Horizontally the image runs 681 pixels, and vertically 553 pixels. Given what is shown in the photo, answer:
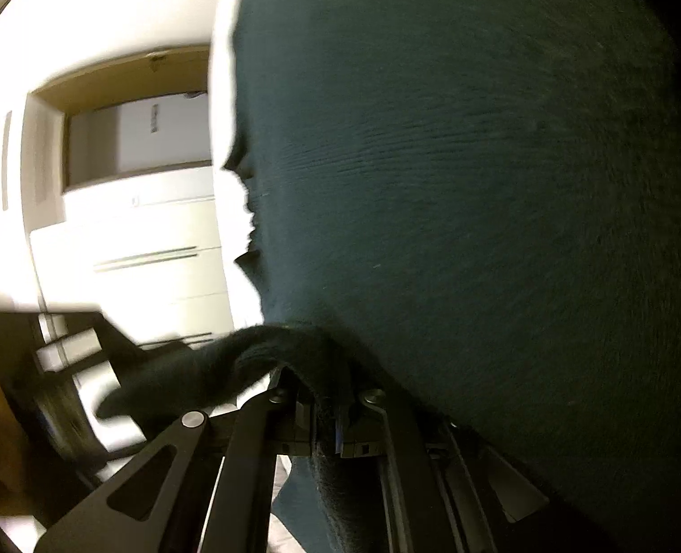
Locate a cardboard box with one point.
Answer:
(126, 74)

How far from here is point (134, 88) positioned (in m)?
1.597

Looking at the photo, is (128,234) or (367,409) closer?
(367,409)

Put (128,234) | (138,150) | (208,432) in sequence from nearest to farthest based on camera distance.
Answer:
(208,432) → (128,234) → (138,150)

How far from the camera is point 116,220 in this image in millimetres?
1688

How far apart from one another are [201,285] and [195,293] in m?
0.089

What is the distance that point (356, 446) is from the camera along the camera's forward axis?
68 mm

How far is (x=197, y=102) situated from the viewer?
8.855 ft

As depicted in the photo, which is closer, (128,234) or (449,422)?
(449,422)

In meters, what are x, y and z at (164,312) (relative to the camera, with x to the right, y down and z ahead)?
(-1.532, 0.328, 2.058)

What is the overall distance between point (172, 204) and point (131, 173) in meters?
0.871

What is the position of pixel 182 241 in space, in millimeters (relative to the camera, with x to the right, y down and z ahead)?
(-1286, -284, 1986)

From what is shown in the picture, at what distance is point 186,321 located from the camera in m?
2.167

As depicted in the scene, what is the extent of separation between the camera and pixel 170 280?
2016 mm

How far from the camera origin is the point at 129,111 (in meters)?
2.342

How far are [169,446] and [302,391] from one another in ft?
0.161

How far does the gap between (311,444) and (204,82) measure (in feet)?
10.064

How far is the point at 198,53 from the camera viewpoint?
4.696 feet
